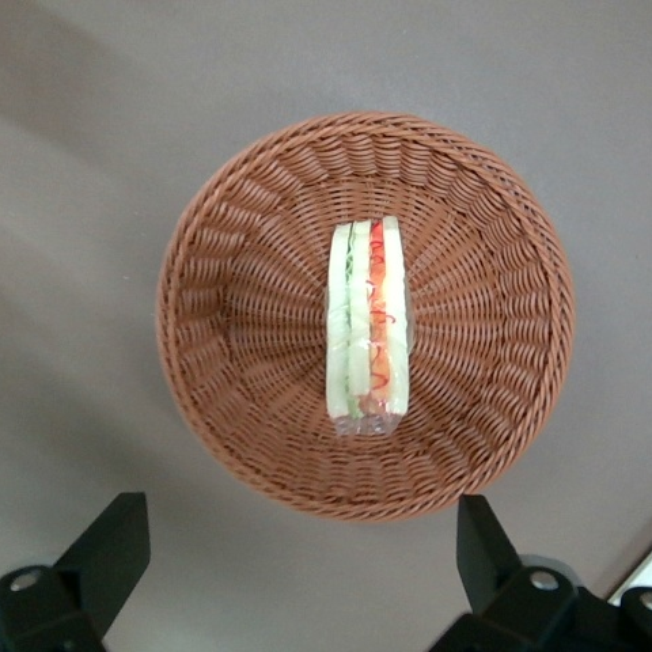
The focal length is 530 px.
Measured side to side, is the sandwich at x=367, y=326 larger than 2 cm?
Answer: yes
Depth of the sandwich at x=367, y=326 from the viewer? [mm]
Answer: roughly 324 mm
